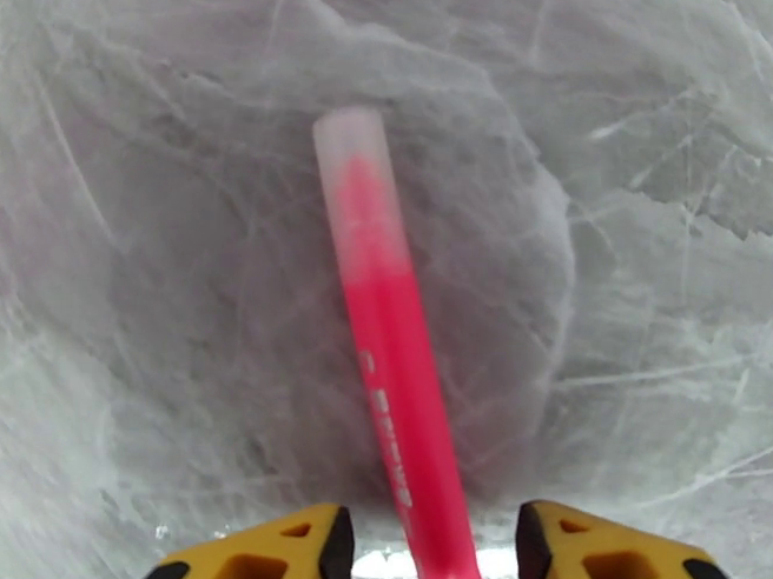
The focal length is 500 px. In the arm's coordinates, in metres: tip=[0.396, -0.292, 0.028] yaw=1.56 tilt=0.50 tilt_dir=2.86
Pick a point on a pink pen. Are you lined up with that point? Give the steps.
Pink pen: at (392, 358)
Where the gripper would land: (444, 505)
Error right in the image ≈ -0.010 m
Error up in the image ≈ 0.033 m
Image right, in the arm's axes = (cos(yaw), sin(yaw)) = (cos(1.56), sin(1.56)) = (0.011, 1.000)
Image up, in the arm's axes = (-sin(yaw), cos(yaw)) = (-1.000, 0.011)
Move = error right × image right + error up × image up = -0.010 × (0.011, 1.000) + 0.033 × (-1.000, 0.011) = (-0.033, -0.010) m
Goal = tip + move = (0.396, -0.292) + (-0.033, -0.010) = (0.363, -0.302) m
Length of the move = √((-0.033)² + (-0.010)²) = 0.034 m
Lined up (within 0.02 m)? 0.034 ≥ 0.02, so no
